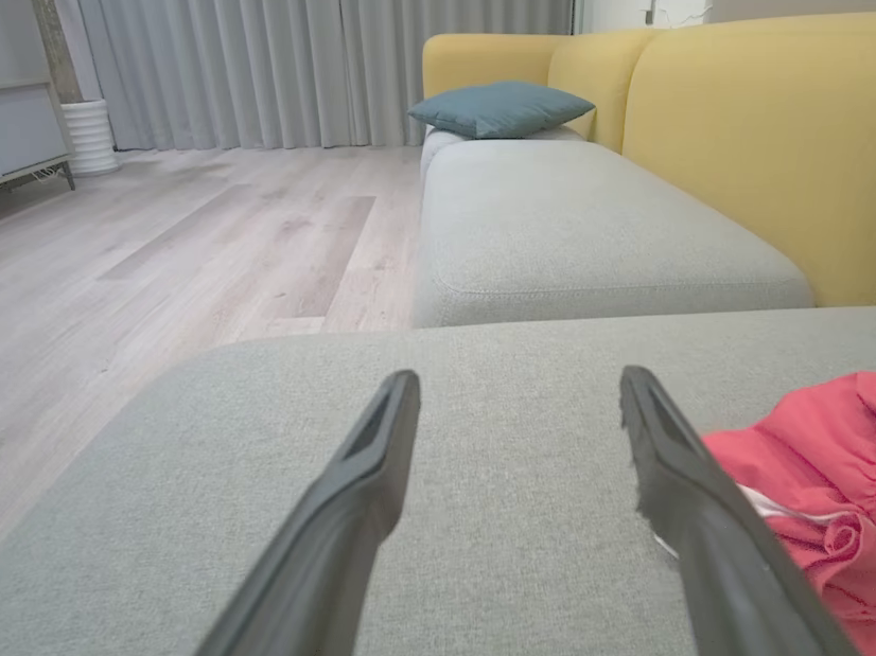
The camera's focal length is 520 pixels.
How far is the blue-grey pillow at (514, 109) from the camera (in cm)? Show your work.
Actual span ≈ 63.6 cm
Endpoints: (409, 109), (591, 109)
Span in the image = 591 - 409 = 182 px
Depth = focal length * actual span / span in the image = 520 * 63.6 / 182 = 181.7 cm
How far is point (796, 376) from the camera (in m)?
0.400
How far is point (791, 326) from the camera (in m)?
0.489
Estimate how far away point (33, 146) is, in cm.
217.6
